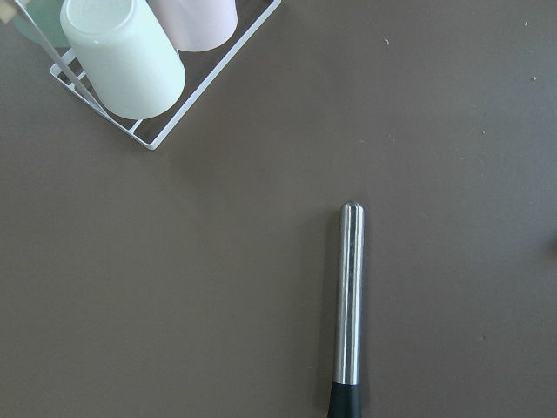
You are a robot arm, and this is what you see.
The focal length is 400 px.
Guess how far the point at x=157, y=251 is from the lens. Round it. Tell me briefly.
16 inches or so.

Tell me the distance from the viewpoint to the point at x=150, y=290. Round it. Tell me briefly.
Estimated at 16 inches.

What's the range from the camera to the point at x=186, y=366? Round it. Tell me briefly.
15 inches.

